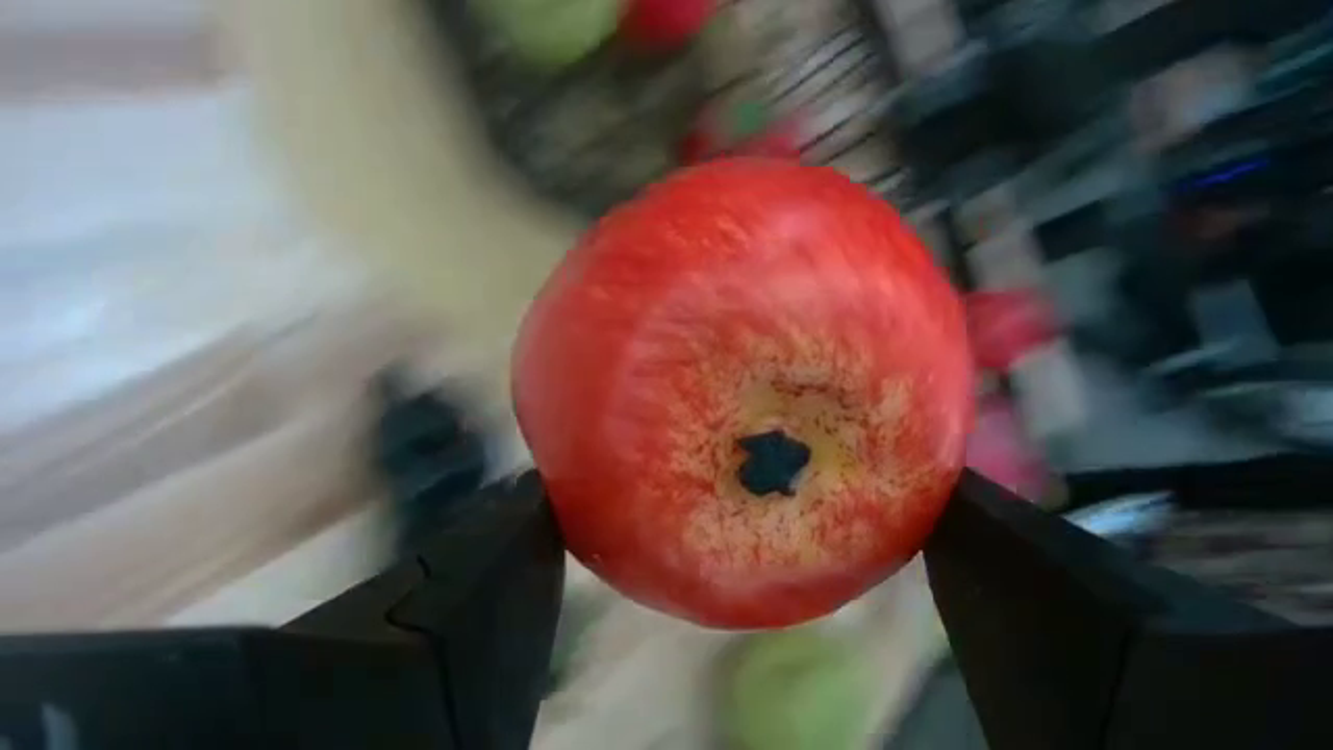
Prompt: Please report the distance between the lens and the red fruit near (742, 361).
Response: Maybe 8.3 centimetres.

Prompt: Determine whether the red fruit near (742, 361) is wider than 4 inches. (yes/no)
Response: no

